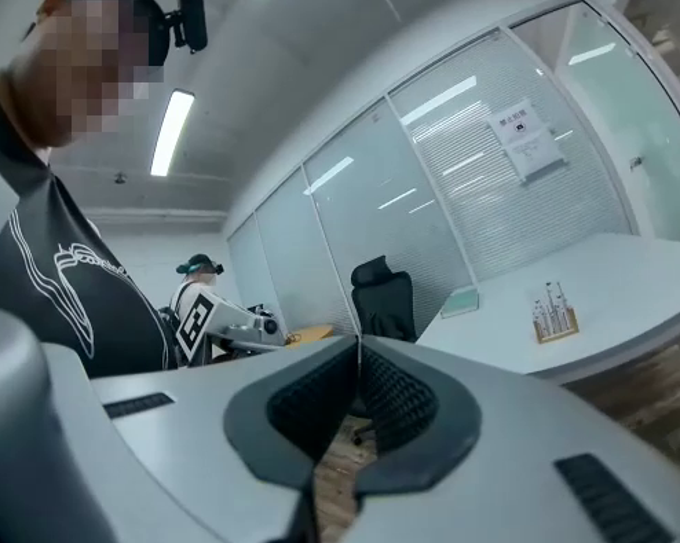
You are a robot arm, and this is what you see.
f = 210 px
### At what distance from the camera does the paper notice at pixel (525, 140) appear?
about 0.82 m

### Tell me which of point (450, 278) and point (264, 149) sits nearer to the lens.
point (450, 278)

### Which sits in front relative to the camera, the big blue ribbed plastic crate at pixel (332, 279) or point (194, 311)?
There isn't a big blue ribbed plastic crate in this view.

